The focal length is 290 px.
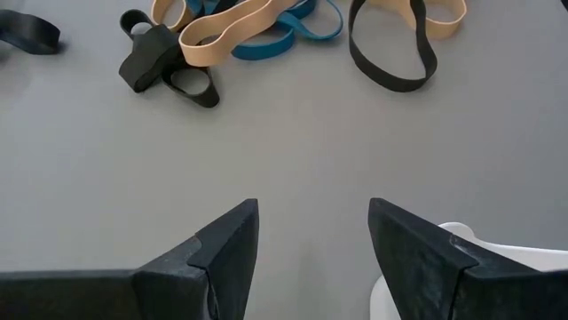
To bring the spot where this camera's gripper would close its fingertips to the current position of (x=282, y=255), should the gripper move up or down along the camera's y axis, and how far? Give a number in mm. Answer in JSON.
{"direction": "down", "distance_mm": 38}

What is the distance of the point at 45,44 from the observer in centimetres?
24.0

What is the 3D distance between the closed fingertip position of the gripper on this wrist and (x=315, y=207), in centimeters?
7.9

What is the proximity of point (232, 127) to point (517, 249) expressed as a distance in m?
0.20

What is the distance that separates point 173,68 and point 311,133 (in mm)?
125

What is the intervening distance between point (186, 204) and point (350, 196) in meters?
0.11

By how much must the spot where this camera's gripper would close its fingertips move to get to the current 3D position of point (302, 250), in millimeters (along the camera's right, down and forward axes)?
(-1, 35, 68)

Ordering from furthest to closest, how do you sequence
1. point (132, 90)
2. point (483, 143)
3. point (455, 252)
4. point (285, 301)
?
point (132, 90) > point (483, 143) > point (285, 301) > point (455, 252)

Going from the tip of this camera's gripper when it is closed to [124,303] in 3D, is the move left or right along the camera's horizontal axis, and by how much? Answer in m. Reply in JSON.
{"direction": "left", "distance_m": 0.031}

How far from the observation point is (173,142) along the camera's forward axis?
21.0cm

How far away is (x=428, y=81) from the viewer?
8.96 inches

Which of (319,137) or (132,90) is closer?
(319,137)

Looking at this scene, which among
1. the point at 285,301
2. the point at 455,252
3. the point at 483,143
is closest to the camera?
the point at 455,252

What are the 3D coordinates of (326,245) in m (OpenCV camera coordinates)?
(0.024, 0.051, 0.178)

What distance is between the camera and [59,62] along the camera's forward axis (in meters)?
0.24

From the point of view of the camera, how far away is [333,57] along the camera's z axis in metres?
0.24

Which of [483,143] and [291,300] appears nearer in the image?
[291,300]

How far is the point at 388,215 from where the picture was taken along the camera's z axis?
0.290 ft

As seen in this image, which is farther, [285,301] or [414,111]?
[414,111]

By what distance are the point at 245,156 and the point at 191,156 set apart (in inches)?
1.54

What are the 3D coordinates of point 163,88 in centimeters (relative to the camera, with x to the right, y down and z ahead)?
(-9.9, -6.0, 23.2)

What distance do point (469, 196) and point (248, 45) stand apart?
0.20 metres

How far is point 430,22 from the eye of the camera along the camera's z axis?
0.24 meters

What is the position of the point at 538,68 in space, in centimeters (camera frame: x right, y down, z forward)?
(20.4, -7.7, 23.0)

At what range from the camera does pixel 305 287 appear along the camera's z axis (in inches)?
6.62

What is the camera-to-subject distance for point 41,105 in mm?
227

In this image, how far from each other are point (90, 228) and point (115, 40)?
0.554 ft
